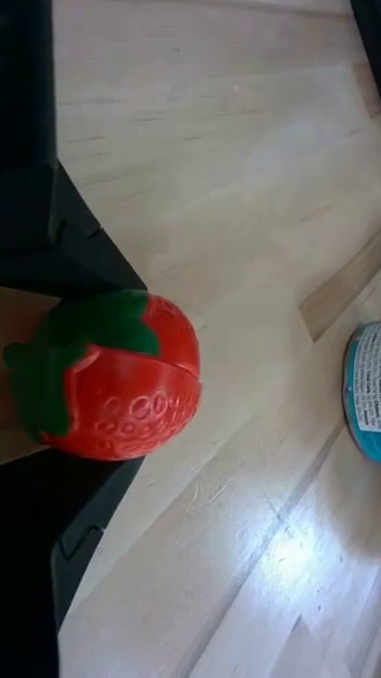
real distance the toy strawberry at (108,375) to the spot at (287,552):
13.5 cm
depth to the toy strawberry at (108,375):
7.2 cm
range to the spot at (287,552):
15.8 cm
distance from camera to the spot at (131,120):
13.2 cm
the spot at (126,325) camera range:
7.6 cm
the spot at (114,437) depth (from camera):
7.3 cm
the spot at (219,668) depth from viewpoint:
12.9 cm
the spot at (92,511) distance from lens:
7.0 cm
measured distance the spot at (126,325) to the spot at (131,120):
9.5 cm
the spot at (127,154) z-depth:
13.0 cm
